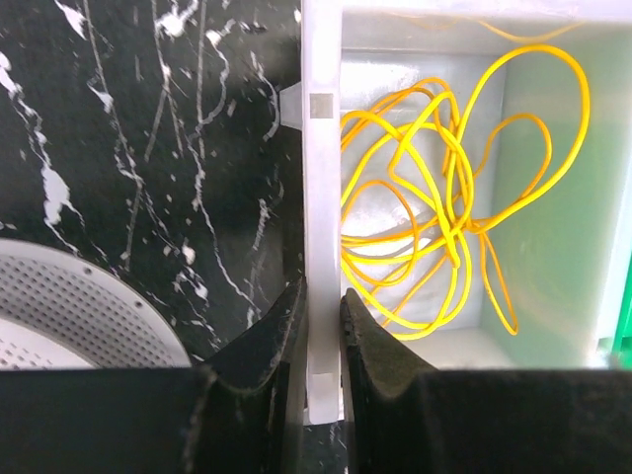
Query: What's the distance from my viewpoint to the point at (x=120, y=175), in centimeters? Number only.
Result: 21.0
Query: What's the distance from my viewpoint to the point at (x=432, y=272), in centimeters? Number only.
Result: 22.7
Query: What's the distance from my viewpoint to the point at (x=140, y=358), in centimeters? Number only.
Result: 23.9
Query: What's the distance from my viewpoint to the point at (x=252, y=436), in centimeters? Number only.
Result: 5.0
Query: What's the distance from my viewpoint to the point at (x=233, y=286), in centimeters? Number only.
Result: 23.4
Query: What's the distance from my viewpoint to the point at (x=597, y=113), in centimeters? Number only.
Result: 15.2
